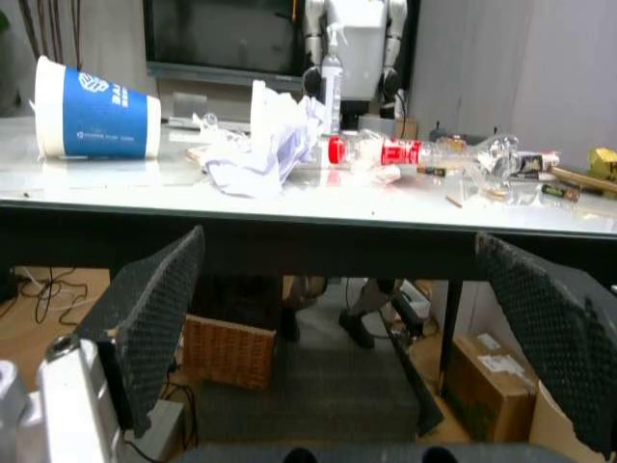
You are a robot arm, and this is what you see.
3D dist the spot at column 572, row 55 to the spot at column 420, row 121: 50.6 inches
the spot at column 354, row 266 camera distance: 11.2 inches
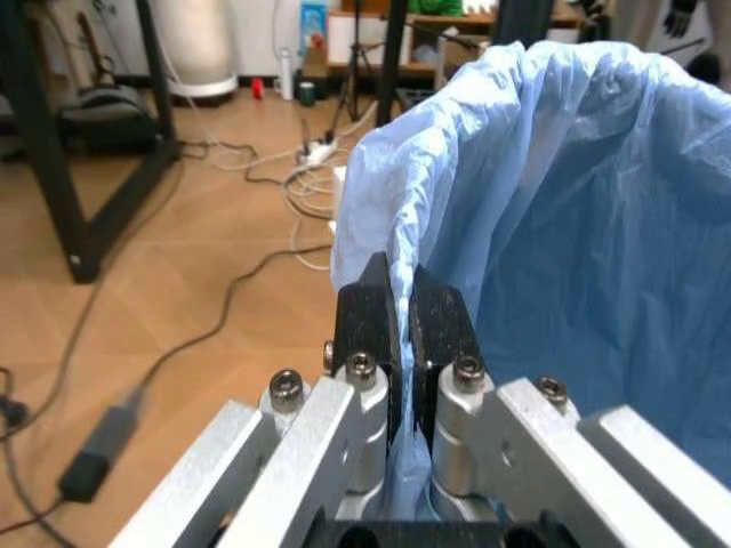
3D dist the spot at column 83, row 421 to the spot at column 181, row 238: 21.4 inches
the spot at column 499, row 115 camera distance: 5.3 inches
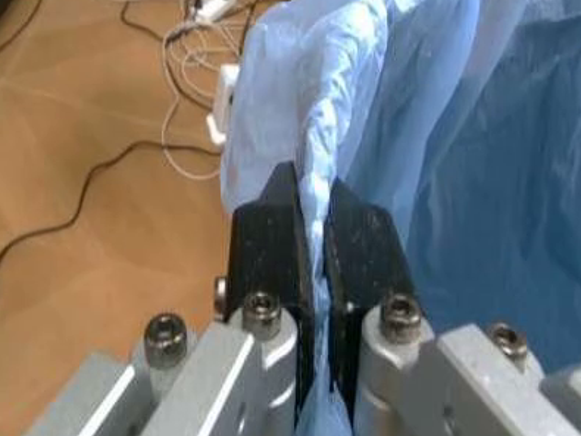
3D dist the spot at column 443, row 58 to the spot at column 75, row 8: 63.7 inches
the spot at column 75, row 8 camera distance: 59.3 inches
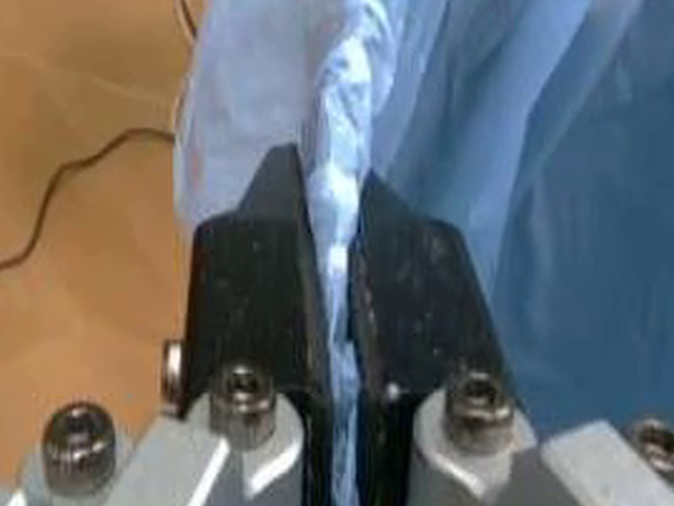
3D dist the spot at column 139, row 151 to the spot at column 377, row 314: 47.7 inches
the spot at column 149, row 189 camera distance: 48.1 inches
